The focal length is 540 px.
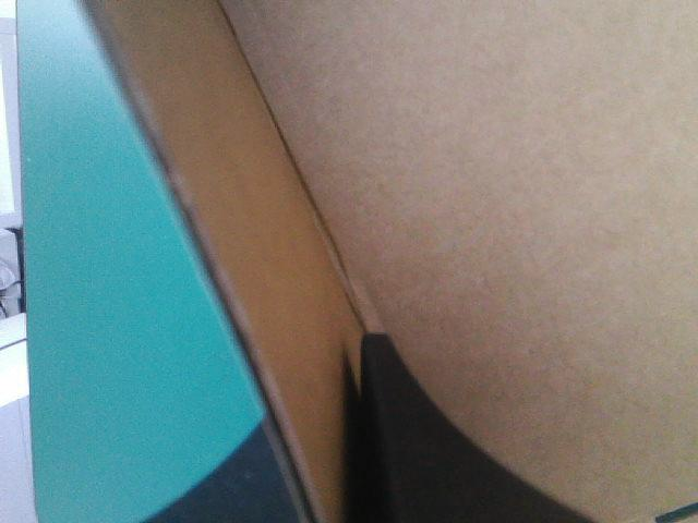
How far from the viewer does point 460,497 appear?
0.062 m

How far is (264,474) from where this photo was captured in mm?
69

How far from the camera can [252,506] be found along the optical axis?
0.061 metres

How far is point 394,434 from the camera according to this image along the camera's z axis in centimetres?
7.8

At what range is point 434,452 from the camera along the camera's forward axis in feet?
0.238

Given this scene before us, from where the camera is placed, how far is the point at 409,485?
6.5cm

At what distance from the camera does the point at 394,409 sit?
0.280ft

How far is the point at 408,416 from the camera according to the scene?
0.272ft

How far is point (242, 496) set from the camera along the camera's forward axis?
64mm
